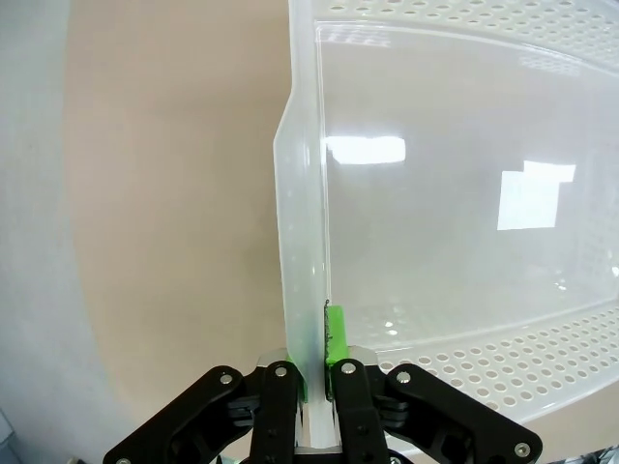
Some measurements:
### Distance from point (482, 164) to point (601, 265), in centimetres? Format: JSON
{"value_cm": 15.4}

### Point (564, 312) is how far from the camera, in centimetres? Format: JSON
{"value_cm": 22.3}

### Judging from the image, how far is point (106, 430) from point (476, 39), in centimetres? Format: JSON
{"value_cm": 56.7}

### what depth is point (482, 164) at
Report lengths in centimetres. Format: JSON
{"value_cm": 19.1}

### Need depth of point (194, 74) from the camera. Report lengths in centimetres. Format: JSON
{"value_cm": 22.3}

### For this photo, is point (499, 333) or point (476, 39) closer to the camera? Format: JSON
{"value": "point (476, 39)"}

### So how far away from us is point (106, 430) in this picture, in centimetres? Format: JSON
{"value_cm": 36.7}

### Measure the straight-line distance from point (499, 333) to point (564, 312). Report lengths in centimetres. Format: JSON
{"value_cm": 6.8}

